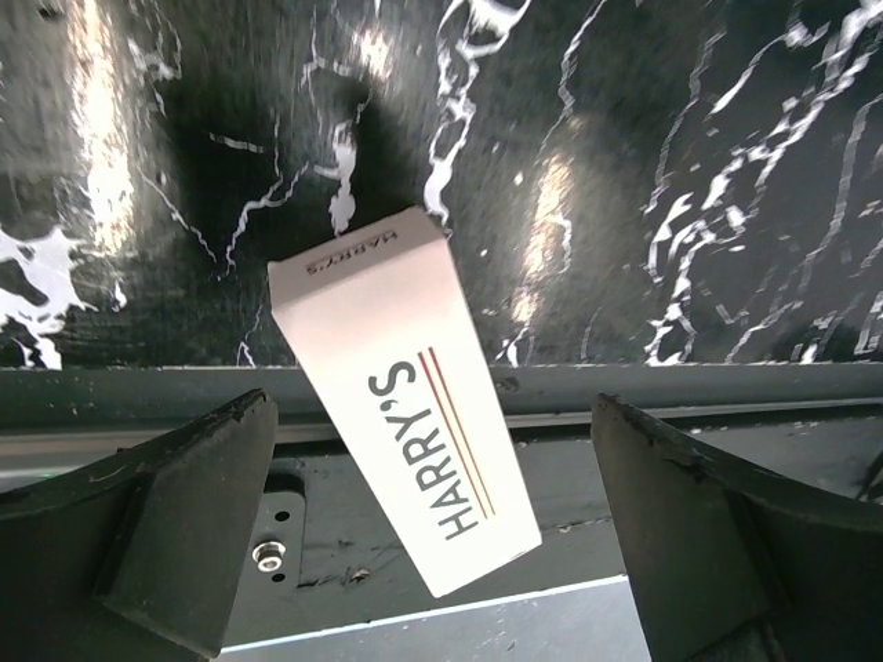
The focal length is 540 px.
(1) Where is the box located at (369, 304) left-right relative to the gripper fingers, and how far in cm? No need to be exact.
Solution: left 2cm
(2) What distance is the box located at (369, 304) from the camera at in cm? No need to be exact.
Solution: 16cm
